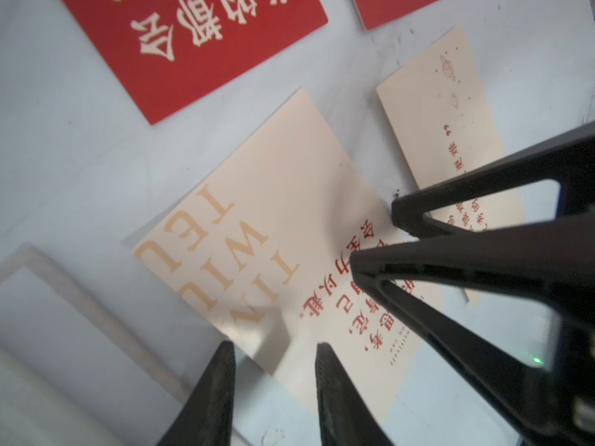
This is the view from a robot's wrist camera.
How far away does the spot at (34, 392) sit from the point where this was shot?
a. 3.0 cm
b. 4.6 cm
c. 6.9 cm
c
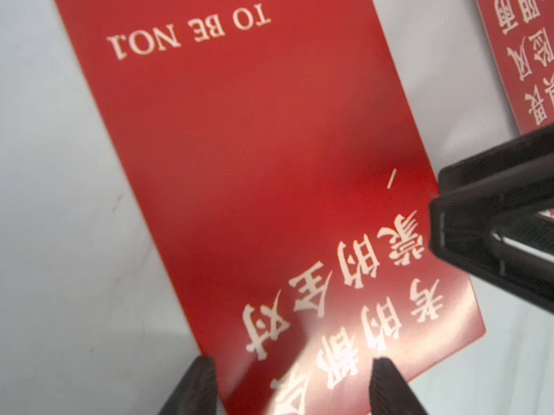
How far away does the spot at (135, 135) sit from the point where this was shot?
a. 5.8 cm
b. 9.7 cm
b
